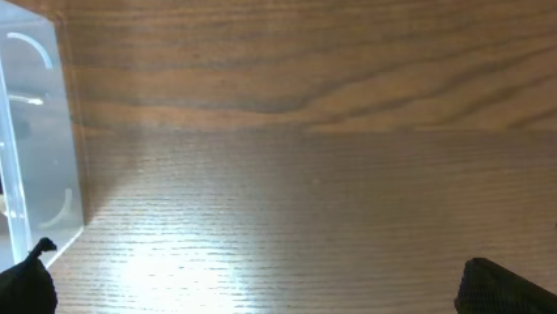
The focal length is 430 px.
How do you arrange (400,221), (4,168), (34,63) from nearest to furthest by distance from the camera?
(4,168) < (34,63) < (400,221)

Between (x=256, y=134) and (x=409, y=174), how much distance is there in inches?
4.49

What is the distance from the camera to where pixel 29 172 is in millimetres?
228

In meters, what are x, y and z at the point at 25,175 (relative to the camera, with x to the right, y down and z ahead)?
(-0.137, 0.010, 0.221)

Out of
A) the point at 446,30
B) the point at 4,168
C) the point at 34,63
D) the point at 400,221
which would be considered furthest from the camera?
the point at 400,221

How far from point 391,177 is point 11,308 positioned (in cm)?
27.1

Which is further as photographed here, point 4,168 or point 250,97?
point 250,97

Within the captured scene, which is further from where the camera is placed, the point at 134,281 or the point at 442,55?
the point at 134,281

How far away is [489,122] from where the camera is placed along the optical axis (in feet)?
1.006

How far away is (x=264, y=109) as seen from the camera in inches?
11.98

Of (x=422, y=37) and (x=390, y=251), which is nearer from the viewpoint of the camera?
(x=422, y=37)

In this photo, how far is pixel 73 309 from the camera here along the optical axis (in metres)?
0.329

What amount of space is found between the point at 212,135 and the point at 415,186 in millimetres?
151

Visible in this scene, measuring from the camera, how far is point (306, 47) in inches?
11.70

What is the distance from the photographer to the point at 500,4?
0.293m

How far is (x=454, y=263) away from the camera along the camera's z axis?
324 mm

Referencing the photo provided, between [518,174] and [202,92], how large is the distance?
0.234 meters

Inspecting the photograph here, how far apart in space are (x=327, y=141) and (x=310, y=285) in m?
0.110

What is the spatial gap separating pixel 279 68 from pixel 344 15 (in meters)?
0.058

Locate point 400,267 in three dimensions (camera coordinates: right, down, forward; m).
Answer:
(0.090, 0.082, 0.324)

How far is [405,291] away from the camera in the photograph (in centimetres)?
32.7

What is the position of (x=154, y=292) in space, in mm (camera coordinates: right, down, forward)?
(-96, 104, 327)

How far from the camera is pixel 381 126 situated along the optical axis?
30.7cm
